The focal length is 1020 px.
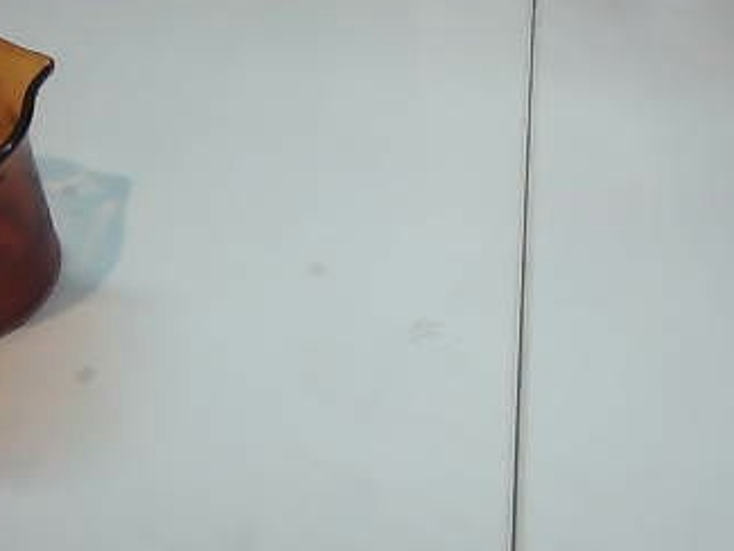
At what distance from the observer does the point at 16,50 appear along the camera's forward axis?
0.247 meters

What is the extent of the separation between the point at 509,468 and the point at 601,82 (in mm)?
147

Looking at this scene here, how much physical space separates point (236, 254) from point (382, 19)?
11.2cm

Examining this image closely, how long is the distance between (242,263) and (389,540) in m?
0.089

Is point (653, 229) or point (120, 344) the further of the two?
point (653, 229)

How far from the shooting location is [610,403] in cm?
27.0

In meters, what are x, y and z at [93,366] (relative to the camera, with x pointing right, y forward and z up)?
(-0.070, 0.266, -0.023)

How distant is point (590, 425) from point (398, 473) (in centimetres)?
5.2

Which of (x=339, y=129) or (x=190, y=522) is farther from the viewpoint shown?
(x=339, y=129)

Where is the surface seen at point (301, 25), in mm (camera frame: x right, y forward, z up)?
(-22, 348, 85)

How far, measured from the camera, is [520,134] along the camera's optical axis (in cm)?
32.5

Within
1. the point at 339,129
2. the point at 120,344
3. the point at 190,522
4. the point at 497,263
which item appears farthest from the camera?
the point at 339,129

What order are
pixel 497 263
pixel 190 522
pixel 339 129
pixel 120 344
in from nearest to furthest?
pixel 190 522, pixel 120 344, pixel 497 263, pixel 339 129

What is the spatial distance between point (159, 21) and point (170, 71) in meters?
0.024

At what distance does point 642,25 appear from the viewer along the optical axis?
14.15 inches

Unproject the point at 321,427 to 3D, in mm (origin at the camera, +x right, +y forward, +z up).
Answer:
(-11, 260, -38)

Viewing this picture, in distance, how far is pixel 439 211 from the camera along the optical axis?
0.304 meters

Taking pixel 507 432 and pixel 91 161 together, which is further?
pixel 91 161

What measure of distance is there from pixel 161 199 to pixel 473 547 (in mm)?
133

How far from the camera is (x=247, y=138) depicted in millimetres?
316

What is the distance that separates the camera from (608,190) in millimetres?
314

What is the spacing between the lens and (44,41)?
13.15 inches

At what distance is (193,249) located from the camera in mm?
290
